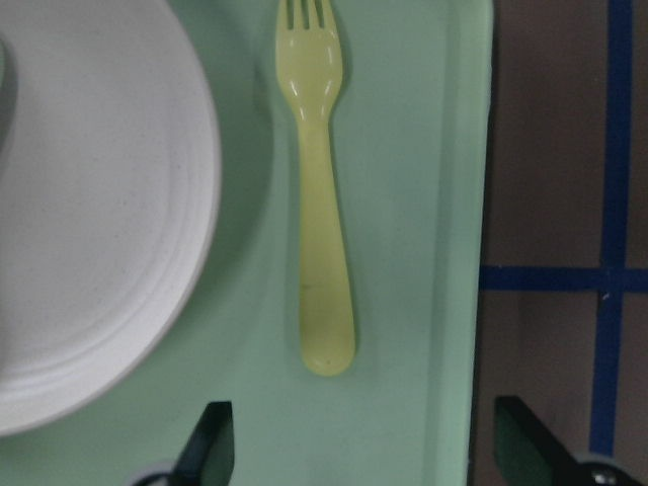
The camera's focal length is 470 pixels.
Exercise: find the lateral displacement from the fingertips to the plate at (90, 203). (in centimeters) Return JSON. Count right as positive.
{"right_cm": -11}
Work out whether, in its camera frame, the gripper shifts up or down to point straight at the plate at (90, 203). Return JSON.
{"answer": "up"}
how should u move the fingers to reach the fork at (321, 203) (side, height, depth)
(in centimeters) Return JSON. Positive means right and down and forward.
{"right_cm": -1, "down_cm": -7, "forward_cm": 4}
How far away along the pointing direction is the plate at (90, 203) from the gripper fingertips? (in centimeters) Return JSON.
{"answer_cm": 4}
